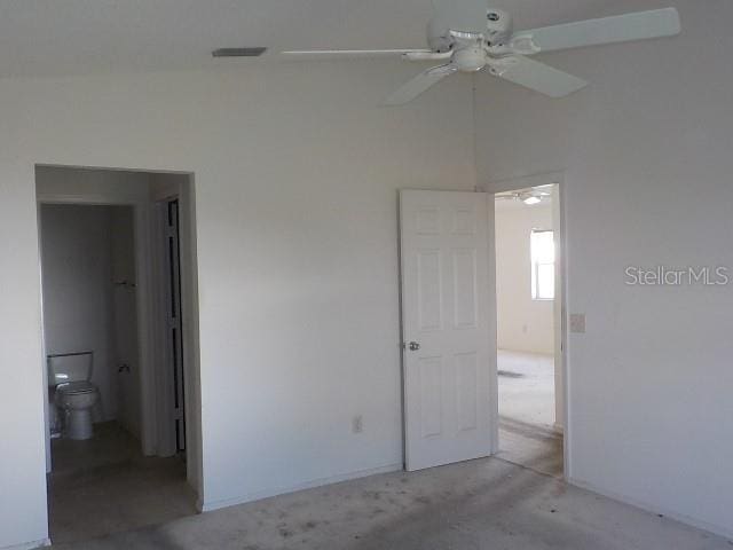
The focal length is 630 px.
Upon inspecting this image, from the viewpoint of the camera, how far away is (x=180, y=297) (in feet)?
15.7

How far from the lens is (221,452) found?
147 inches

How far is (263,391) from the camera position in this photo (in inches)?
152

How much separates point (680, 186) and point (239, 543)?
3037mm

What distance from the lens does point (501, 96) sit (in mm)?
4500

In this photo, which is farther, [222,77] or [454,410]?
[454,410]

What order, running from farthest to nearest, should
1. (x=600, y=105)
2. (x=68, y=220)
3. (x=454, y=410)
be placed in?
1. (x=68, y=220)
2. (x=454, y=410)
3. (x=600, y=105)

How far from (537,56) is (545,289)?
588cm

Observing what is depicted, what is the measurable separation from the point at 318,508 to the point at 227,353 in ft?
3.51

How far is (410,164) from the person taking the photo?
175 inches

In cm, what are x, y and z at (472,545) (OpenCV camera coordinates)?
(54, 139, 321)

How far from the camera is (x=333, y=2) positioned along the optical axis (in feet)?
8.87

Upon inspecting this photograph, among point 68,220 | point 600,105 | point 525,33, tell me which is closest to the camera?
point 525,33

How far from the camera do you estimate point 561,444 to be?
15.9ft

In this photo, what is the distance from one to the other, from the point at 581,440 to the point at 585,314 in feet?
2.64

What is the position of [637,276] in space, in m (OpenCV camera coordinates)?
(1.57, 0.01, 3.63)

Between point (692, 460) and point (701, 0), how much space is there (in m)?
2.43

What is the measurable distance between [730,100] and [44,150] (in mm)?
3516

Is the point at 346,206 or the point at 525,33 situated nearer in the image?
the point at 525,33

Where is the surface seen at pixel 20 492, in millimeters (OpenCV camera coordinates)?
(-1771, 1109, 3199)

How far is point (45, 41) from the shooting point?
2525 millimetres

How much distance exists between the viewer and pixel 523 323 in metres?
9.72

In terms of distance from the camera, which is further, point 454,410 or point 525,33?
point 454,410
